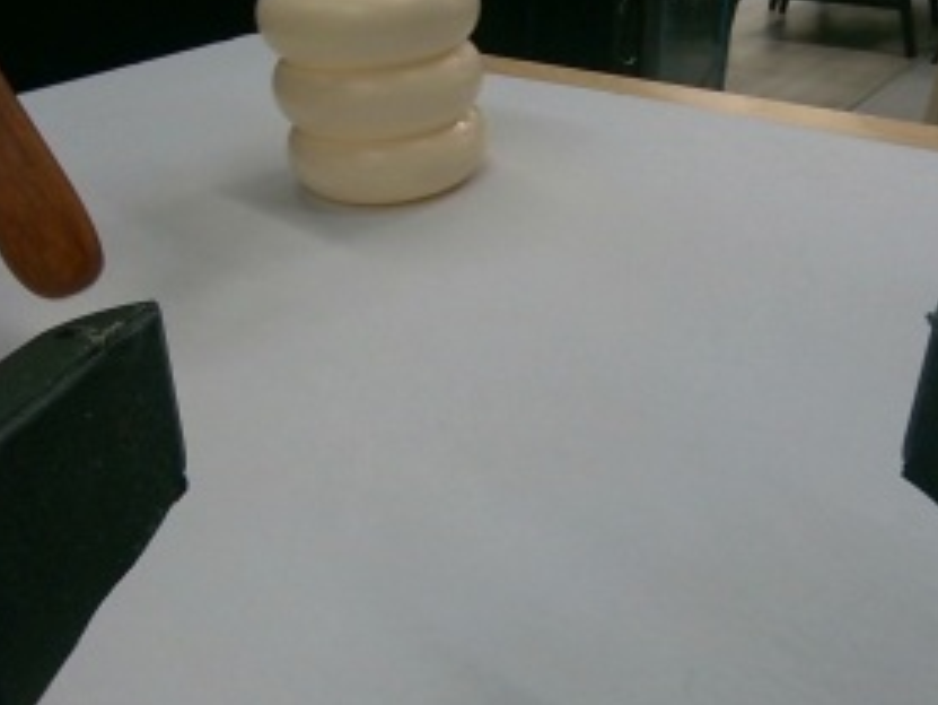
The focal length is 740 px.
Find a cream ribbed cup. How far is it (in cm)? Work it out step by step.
Pixel: (377, 76)
Edges: (272, 86), (481, 75)
Span in the image = sqrt((481 - 272)^2 + (86 - 75)^2) = 209 px
Actual span: about 9.8 cm
Distance from the camera = focal length * actual span / span in the image = 740 * 9.8 / 209 = 34.7 cm
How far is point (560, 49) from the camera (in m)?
1.528
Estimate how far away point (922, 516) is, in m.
0.187
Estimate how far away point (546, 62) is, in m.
1.536
